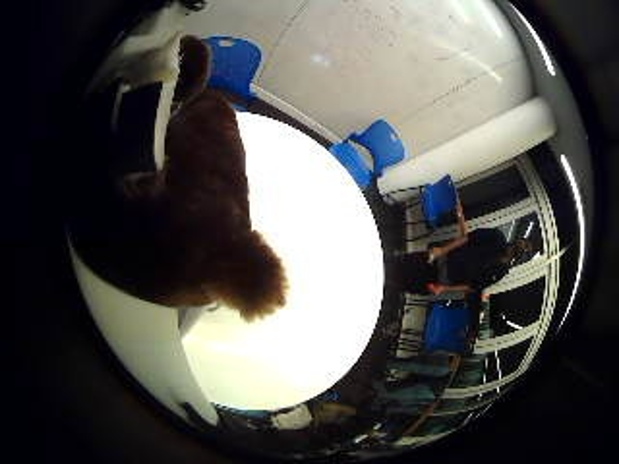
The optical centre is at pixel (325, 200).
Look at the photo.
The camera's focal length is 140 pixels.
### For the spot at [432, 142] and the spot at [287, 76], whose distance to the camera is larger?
the spot at [432, 142]

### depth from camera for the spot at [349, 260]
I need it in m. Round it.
The depth is 0.53 m.

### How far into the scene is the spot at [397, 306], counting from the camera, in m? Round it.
It's 1.76 m away.

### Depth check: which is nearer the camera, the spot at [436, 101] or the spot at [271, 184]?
The nearer one is the spot at [271, 184].

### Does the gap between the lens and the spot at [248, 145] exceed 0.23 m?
yes

